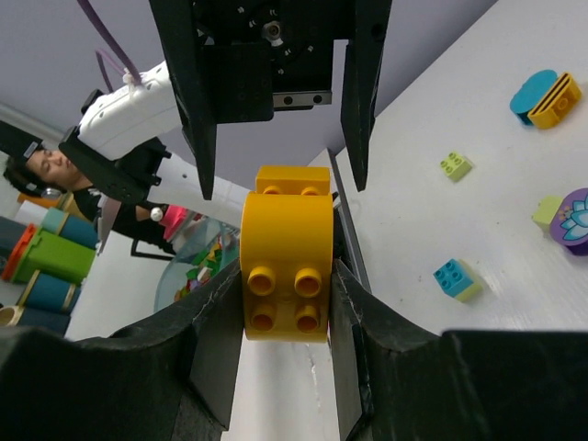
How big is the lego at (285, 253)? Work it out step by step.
Real size ≈ 7.5 cm
Opposite edges: (282, 341), (289, 166)
Apparent size = √((289 - 282)² + (341 - 166)²) = 175 px
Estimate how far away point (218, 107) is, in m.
0.23
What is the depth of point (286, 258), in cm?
12.8
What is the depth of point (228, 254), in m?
0.87
